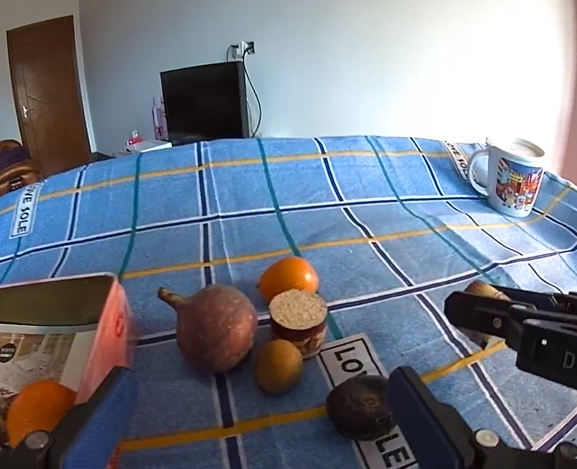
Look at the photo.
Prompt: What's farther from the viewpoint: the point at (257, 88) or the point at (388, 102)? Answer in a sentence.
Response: It's the point at (257, 88).

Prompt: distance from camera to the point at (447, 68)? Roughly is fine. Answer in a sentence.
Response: It's roughly 3 ft from the lens.

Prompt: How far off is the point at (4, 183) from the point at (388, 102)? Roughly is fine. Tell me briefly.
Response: 10 ft

